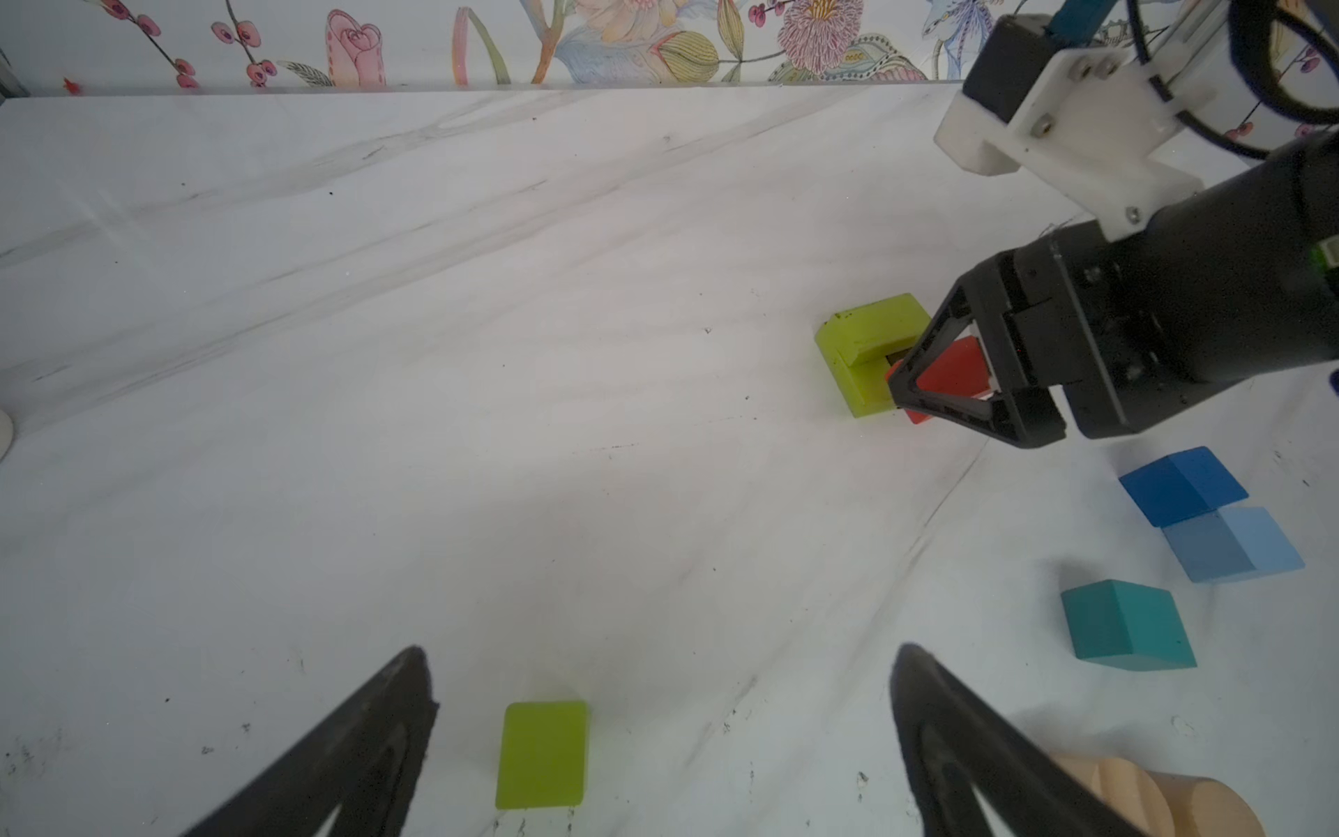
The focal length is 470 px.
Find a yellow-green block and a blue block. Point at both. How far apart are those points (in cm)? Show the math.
Yellow-green block: at (541, 768), depth: about 16.7 cm
Blue block: at (1178, 486), depth: about 25.5 cm
Gap in the image plane: about 33.3 cm
Depth gap = 25.5 - 16.7 = 8.8 cm
Distance = sqrt(gap in the image plane^2 + depth gap^2) = sqrt(33.3^2 + 8.8^2) = 34.4 cm
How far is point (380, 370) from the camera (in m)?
0.274
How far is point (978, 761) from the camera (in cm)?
7.0
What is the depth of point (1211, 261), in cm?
13.5
